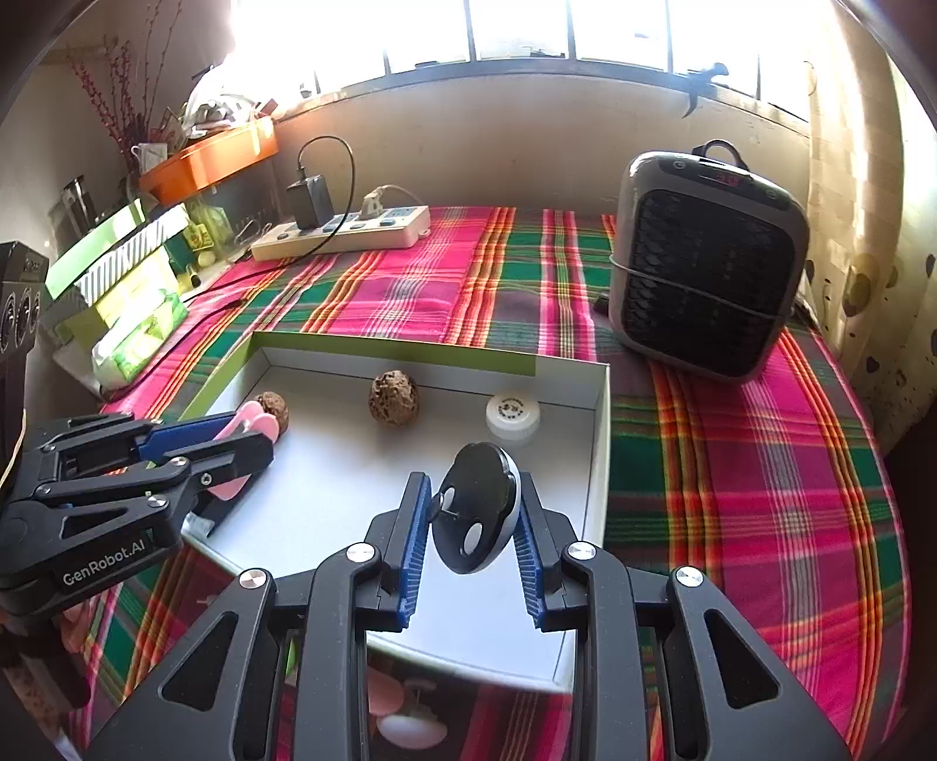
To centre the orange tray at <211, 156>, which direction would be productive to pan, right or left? left
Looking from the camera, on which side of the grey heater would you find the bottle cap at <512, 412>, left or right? left
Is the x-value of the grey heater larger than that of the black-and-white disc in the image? yes
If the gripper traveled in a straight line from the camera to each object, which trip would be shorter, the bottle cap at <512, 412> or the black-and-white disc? the black-and-white disc
